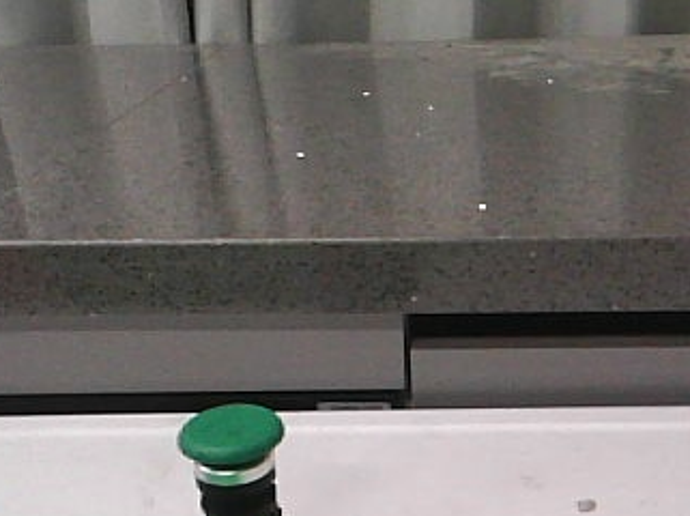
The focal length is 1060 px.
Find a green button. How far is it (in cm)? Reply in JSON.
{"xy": [228, 435], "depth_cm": 38.8}
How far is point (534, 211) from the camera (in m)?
0.551
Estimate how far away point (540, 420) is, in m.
0.551
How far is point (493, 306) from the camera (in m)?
0.527
